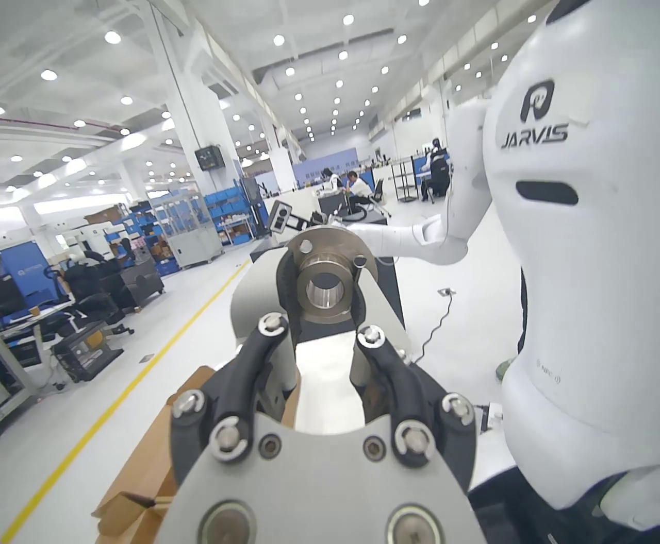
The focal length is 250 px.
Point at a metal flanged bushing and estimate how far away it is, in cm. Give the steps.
Pixel: (326, 252)
Edges: (326, 225), (344, 320)
Apparent size = √((344 - 326)² + (320 - 225)²) = 97 px
Actual size ≈ 5.2 cm
Distance = focal length · actual size / apparent size = 250 · 5.2 / 97 = 13.4 cm
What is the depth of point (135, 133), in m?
5.751
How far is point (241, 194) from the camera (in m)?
5.683
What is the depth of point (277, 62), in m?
5.743
